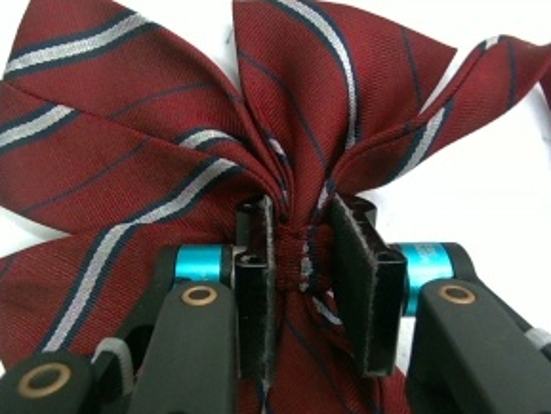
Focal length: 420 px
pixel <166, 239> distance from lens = 9.5 centimeters
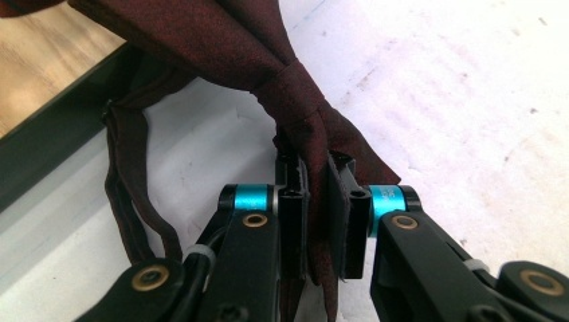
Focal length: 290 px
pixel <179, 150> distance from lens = 12.0 centimeters
